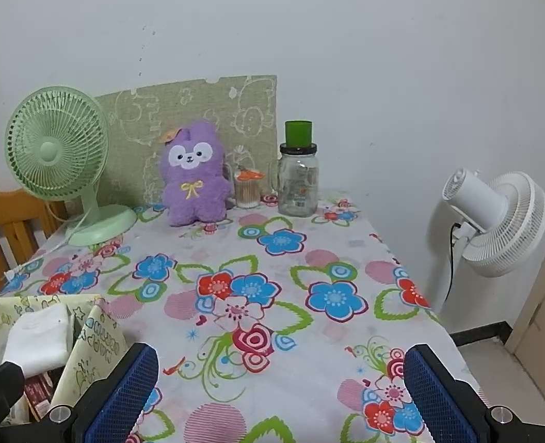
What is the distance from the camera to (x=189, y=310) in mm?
388

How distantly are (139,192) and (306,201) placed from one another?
406 mm

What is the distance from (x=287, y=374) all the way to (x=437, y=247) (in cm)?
76.6

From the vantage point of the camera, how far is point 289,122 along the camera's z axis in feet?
1.921

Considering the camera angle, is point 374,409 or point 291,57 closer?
point 374,409

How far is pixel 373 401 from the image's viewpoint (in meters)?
0.253

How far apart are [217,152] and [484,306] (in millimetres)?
1144

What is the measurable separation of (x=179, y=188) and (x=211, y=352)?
37.0 cm

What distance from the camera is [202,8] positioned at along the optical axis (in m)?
0.570

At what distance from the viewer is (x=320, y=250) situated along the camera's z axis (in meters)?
0.517

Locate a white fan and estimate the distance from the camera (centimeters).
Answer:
(496, 220), 62.3 centimeters

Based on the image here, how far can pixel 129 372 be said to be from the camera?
86 mm

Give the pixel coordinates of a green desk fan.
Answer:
(58,153)

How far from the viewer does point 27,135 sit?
1.395ft

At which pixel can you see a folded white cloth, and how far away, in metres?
(39, 338), 0.202 metres

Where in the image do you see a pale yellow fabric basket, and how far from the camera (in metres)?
[96, 338], 0.233 metres

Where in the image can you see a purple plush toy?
(194, 178)

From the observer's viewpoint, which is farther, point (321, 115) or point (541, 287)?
point (541, 287)

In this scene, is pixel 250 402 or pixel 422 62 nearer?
pixel 250 402

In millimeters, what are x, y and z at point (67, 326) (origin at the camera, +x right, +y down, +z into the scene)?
(-185, 88, 231)

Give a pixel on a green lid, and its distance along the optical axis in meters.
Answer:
(298, 133), 0.581 meters

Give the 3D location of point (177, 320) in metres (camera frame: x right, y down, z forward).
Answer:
(-0.119, 0.121, 0.369)

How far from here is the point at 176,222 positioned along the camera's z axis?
0.616m
